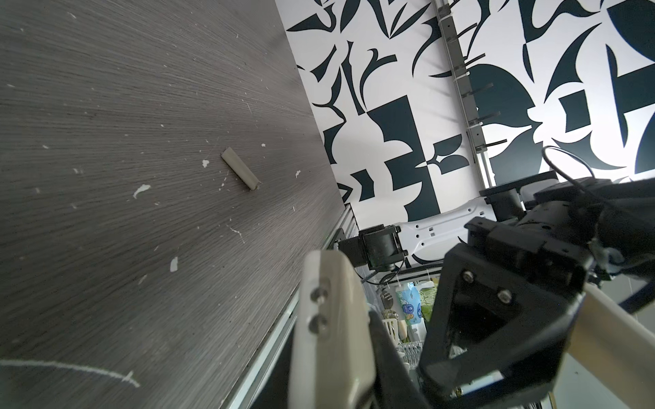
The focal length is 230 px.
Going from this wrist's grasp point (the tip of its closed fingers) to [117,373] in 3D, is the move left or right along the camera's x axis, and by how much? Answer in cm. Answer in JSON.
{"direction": "left", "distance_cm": 13.0}

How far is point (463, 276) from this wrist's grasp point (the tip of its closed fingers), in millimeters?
101

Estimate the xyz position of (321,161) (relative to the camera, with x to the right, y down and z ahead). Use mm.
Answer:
(-38, -94, 670)

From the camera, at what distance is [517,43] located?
0.642 meters

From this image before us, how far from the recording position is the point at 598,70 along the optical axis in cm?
61.7

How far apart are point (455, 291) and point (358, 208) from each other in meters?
0.673

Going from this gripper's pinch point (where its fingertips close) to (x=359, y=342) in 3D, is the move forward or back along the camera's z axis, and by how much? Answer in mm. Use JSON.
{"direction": "back", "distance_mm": 36}

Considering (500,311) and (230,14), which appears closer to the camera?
(500,311)

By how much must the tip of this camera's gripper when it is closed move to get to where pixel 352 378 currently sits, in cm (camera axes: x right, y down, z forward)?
(0.5, -1.2, -4.2)

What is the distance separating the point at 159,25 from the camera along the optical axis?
24.1 centimetres

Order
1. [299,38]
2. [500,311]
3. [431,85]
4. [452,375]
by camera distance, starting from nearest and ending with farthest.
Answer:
[452,375] → [500,311] → [431,85] → [299,38]

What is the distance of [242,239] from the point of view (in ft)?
0.875

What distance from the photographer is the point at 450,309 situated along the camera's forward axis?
0.454 ft

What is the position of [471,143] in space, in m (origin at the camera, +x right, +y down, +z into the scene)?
(0.416, -0.148, 0.701)

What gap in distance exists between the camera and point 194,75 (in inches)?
10.64

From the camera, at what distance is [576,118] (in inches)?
25.45

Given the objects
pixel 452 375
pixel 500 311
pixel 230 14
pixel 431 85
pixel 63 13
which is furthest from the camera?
pixel 431 85

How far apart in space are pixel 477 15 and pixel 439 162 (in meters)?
0.395

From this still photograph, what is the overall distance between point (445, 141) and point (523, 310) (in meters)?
0.683

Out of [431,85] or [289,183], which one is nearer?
[289,183]

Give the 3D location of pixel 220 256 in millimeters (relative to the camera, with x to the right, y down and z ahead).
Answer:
(-116, 58, 231)

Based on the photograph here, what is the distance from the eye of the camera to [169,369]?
162 millimetres

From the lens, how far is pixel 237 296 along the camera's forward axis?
0.777 ft

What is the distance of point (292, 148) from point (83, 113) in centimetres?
34.5

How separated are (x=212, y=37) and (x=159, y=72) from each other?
0.461 feet

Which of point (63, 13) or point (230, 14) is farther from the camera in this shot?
point (230, 14)

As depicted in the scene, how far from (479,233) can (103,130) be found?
0.279 m
